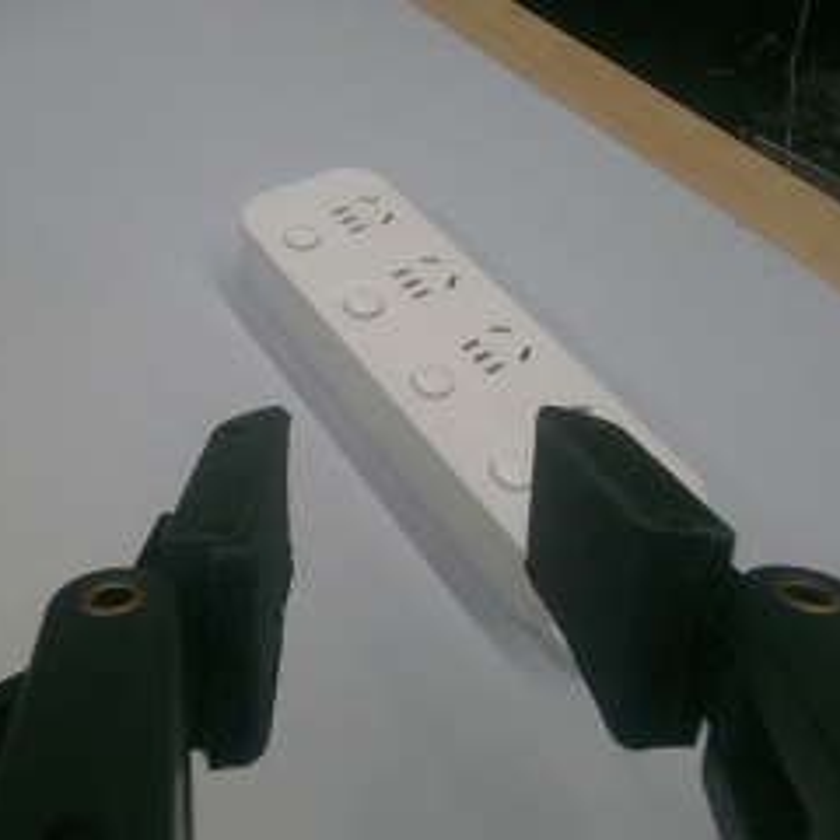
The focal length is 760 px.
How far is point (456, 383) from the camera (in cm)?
25.6
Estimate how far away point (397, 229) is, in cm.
30.3
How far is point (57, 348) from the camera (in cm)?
29.4
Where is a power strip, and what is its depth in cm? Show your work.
Pixel: (439, 365)
Edge pixels: (381, 450), (517, 309)
Size in the image = √((517 - 381)² + (450 - 309)²) = 196 px
Physical size ≈ 7.2 cm
Distance from the camera = focal length · physical size / size in the image = 760 · 7.2 / 196 = 27.9 cm
